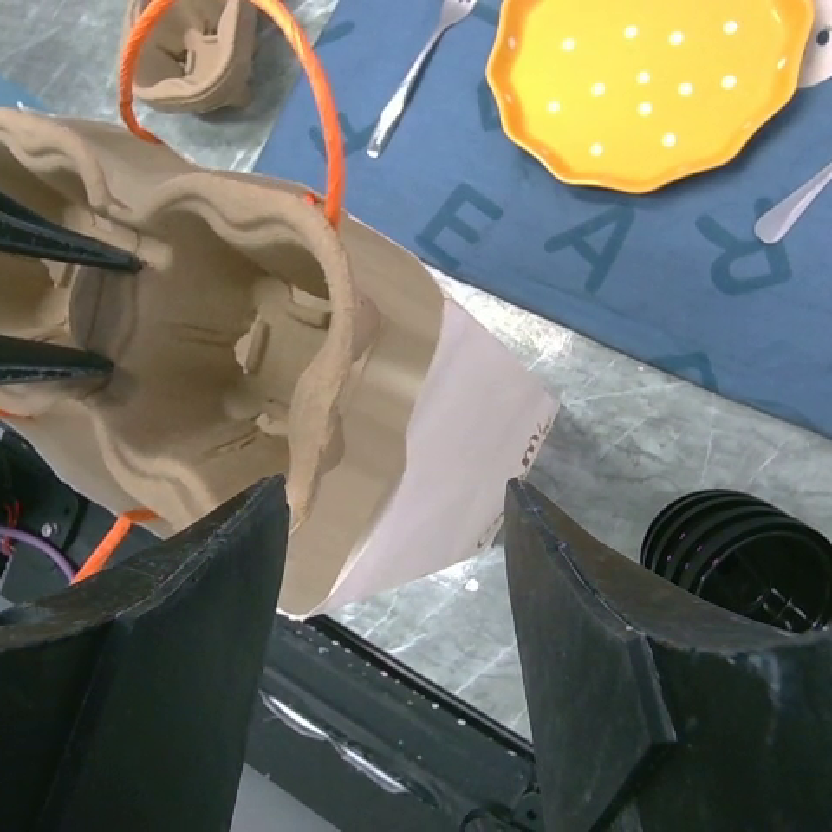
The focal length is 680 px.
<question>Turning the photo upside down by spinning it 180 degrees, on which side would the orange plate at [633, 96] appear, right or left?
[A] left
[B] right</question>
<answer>[A] left</answer>
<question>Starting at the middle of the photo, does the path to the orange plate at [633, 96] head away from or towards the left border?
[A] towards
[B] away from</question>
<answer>[B] away from</answer>
